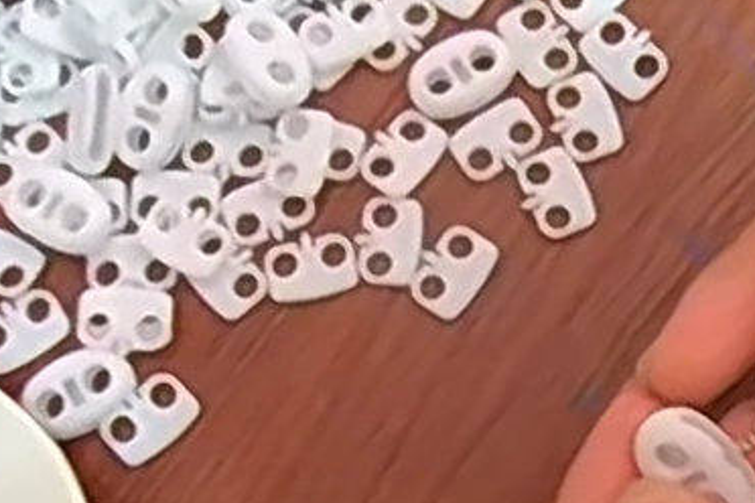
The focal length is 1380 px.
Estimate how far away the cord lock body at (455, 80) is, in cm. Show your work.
Edges: (412, 101), (508, 48)
True size ≈ 2.3 cm
Size in pixels = √((508 - 412)² + (101 - 48)²) = 110 px
Distance = focal length · true size / size in pixels = 1380 · 2.3 / 110 = 28.9 cm
